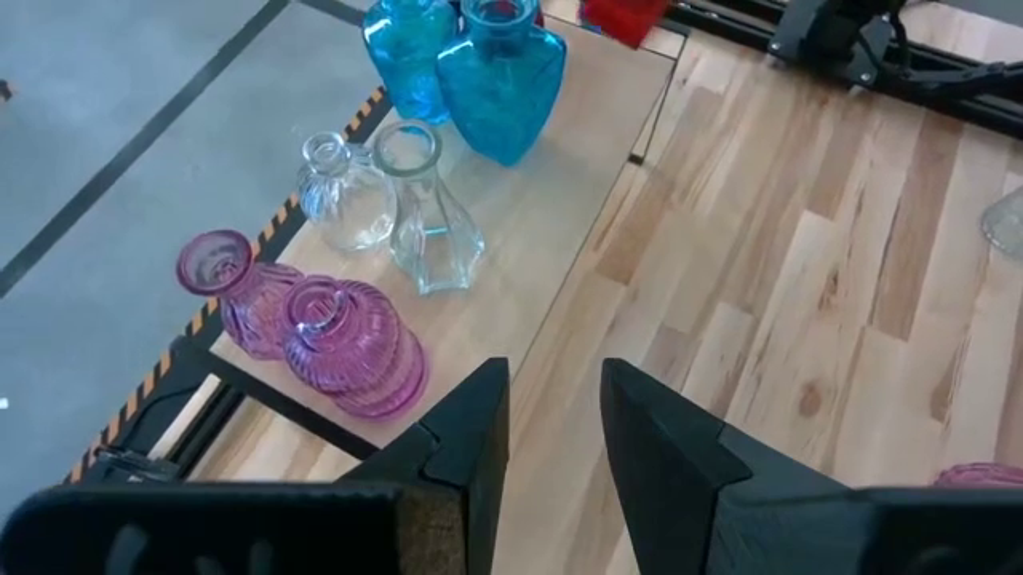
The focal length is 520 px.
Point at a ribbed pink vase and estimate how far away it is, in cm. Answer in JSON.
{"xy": [354, 350], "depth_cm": 25.0}
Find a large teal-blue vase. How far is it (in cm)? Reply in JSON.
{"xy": [502, 61], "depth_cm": 32.9}
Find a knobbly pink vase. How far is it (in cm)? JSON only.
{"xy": [975, 473], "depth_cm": 43.6}
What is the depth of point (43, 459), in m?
1.271
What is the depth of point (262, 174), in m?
1.598
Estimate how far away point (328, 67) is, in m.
1.765
